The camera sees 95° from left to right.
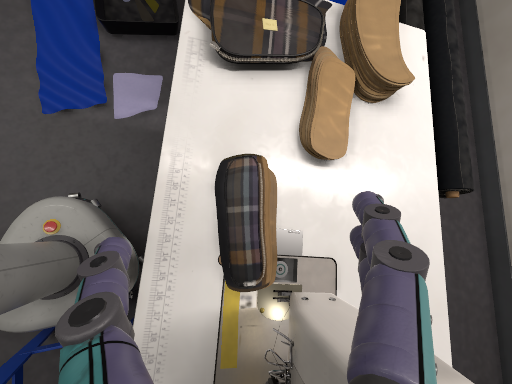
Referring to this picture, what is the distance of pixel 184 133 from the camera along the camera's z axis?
360mm

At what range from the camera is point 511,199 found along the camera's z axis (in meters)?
1.355

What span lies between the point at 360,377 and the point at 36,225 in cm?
97.2

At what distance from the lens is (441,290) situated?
0.416 meters

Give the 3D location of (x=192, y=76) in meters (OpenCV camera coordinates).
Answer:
(-0.103, -0.188, 0.380)

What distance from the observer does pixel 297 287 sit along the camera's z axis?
358 millimetres

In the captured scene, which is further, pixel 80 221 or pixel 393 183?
pixel 80 221

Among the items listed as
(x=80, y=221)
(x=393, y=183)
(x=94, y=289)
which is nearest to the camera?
(x=94, y=289)

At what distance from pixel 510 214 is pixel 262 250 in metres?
1.780

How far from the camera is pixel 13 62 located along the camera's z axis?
1017 millimetres

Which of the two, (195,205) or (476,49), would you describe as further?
(476,49)

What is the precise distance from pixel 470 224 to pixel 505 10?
4.557ft

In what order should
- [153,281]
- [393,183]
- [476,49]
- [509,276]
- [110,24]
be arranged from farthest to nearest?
[476,49] > [509,276] > [110,24] > [393,183] > [153,281]

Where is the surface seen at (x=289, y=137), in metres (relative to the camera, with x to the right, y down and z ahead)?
(0.058, -0.094, 0.400)

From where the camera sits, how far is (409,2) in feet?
3.102

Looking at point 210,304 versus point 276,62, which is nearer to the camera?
point 210,304

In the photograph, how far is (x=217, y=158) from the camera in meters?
0.365

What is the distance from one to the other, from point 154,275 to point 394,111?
516 mm

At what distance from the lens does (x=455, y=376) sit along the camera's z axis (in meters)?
0.126

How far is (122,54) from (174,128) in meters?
1.093

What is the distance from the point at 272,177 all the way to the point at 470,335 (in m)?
1.698

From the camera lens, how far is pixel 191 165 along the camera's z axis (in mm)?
354

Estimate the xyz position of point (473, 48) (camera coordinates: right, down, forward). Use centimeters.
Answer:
(153.3, -101.1, 164.3)
